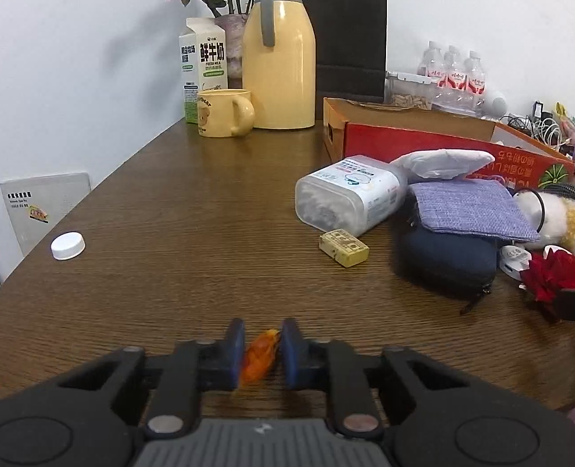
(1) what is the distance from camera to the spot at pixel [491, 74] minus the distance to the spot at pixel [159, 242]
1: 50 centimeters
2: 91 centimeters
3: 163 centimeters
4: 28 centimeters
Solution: 1: 50 centimeters
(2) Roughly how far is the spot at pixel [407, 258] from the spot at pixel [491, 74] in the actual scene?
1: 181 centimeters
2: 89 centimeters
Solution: 2: 89 centimeters
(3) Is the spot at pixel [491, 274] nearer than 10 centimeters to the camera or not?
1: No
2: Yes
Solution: 1: No
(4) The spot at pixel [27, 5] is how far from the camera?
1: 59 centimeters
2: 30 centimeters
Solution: 1: 59 centimeters
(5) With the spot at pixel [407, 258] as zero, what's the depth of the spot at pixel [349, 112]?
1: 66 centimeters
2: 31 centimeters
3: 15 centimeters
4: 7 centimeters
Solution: 2: 31 centimeters
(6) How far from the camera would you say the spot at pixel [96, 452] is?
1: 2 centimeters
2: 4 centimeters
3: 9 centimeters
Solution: 2: 4 centimeters
